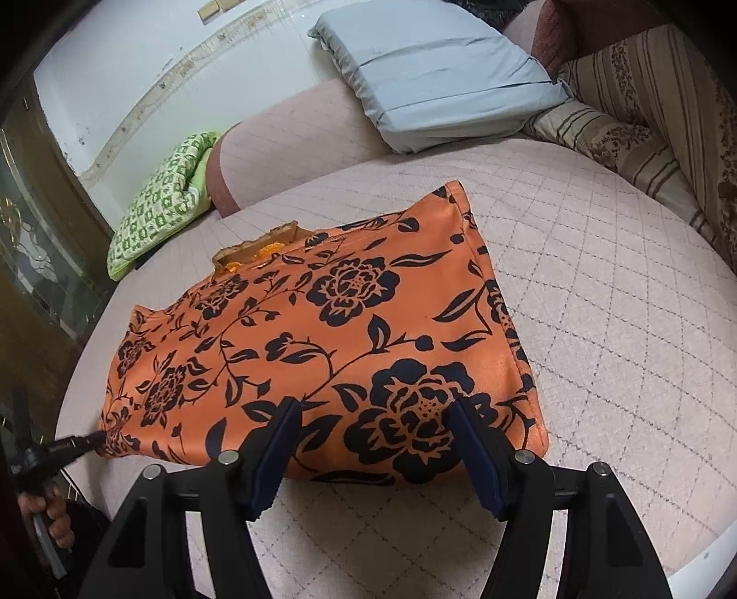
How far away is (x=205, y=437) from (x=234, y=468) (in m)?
0.113

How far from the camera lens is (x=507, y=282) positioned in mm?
173

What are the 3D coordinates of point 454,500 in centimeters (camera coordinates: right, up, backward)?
(4.1, -8.9, -11.6)

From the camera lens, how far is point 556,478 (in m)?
0.063

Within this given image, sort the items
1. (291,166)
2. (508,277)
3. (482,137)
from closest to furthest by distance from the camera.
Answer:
(508,277) < (482,137) < (291,166)

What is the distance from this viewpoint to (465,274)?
174 mm

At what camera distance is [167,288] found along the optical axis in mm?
393

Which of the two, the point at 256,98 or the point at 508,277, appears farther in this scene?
the point at 256,98

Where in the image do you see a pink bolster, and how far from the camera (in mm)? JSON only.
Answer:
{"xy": [286, 157], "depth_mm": 523}

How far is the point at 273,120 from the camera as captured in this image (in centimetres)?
50.0

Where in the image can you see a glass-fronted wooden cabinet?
(32, 258)

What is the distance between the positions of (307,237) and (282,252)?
0.033m

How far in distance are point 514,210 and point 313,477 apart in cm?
26.1

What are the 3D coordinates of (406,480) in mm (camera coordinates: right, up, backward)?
(17, -76, -119)

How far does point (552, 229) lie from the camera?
191mm

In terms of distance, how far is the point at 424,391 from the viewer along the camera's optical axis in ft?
0.444

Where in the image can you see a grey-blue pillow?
[438,74]

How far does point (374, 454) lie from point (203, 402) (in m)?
0.130

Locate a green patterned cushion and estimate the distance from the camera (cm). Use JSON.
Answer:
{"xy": [161, 208], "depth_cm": 55.1}

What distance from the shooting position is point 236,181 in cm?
56.2

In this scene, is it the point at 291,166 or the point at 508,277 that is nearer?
the point at 508,277
